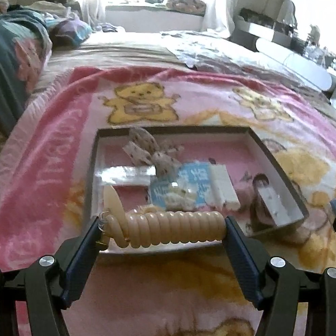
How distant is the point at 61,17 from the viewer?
141.0cm

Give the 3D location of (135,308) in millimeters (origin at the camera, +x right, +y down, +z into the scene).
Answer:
(-32, 147, 182)

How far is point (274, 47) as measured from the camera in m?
1.768

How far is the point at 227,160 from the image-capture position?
0.370 m

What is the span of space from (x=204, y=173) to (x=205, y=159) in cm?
3.9

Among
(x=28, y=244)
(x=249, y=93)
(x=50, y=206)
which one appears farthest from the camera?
(x=249, y=93)

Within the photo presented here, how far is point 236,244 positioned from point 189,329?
152mm

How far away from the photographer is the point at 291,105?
0.642m

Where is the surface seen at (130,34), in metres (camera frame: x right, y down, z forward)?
(-0.261, -0.967, 1.279)

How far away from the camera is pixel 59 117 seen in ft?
1.366

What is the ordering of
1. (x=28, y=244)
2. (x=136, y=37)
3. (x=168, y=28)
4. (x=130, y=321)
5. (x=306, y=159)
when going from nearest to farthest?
(x=130, y=321) → (x=28, y=244) → (x=306, y=159) → (x=136, y=37) → (x=168, y=28)

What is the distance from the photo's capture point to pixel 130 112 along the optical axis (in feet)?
1.492

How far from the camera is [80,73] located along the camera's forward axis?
547 millimetres

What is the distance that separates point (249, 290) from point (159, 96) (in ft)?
1.704

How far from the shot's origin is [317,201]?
323mm

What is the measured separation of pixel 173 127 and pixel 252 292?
13.10 inches

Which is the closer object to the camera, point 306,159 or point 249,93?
point 306,159

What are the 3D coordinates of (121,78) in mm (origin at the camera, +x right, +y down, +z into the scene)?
(-139, -268, 575)

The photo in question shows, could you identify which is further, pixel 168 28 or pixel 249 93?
pixel 168 28

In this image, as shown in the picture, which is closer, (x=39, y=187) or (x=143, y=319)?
(x=143, y=319)

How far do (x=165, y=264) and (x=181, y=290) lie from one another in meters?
0.038

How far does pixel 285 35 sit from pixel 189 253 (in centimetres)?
256.3

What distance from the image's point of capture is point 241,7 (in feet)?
7.043
